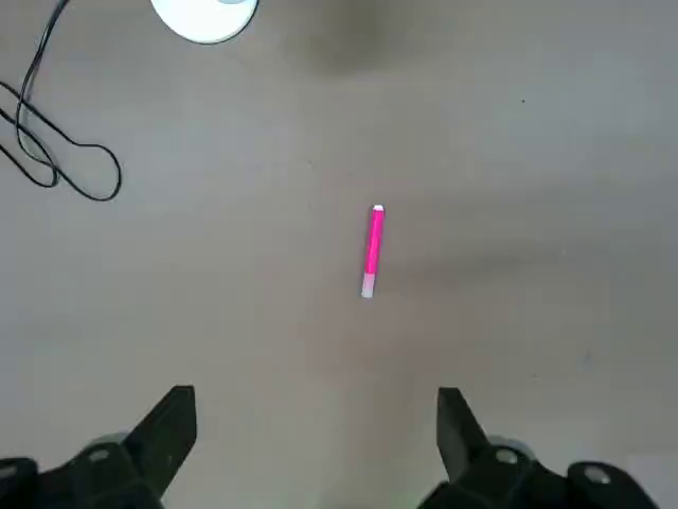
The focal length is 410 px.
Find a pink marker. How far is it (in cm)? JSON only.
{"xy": [377, 211], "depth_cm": 56.6}
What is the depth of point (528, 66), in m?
0.541
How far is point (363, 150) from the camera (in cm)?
56.0
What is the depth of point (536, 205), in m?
0.577
